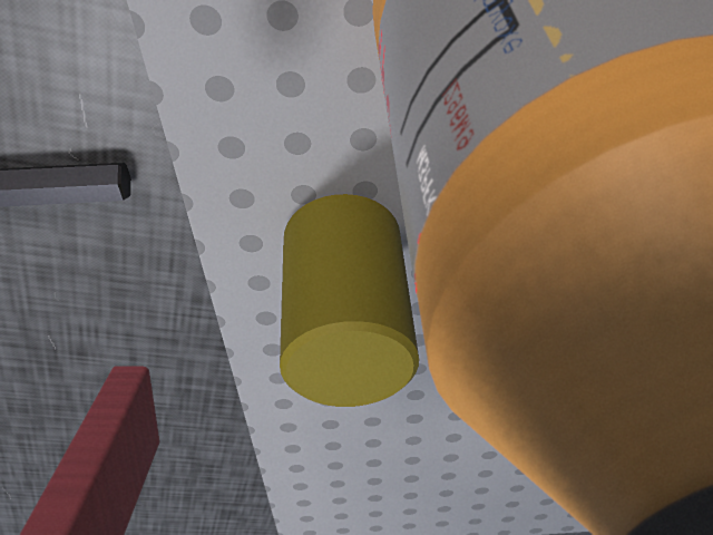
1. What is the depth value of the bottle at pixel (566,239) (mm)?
57 millimeters.
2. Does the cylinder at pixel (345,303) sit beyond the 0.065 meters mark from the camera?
Yep.
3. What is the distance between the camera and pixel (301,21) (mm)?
131 millimeters.
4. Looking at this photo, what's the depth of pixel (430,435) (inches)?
9.6 inches.
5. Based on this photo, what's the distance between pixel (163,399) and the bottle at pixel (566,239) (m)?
0.188 meters.
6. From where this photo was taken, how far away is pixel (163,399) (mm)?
220 millimeters.
